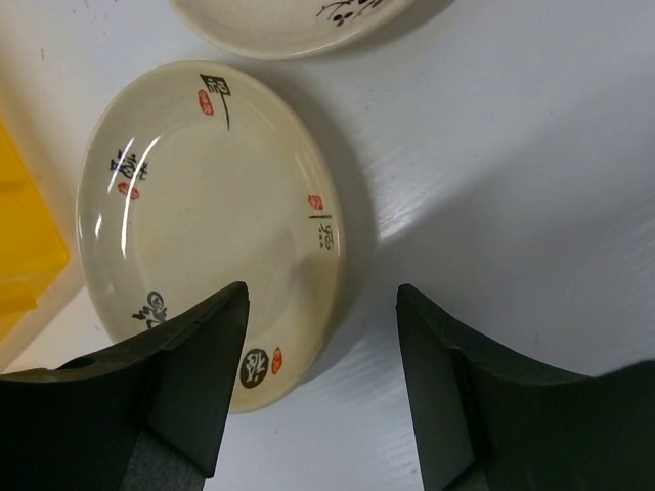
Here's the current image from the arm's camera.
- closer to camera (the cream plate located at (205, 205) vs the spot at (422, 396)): The spot at (422, 396)
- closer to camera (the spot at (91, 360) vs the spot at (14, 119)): The spot at (91, 360)
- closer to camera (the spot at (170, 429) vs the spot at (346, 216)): The spot at (170, 429)
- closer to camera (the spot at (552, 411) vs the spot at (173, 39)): The spot at (552, 411)
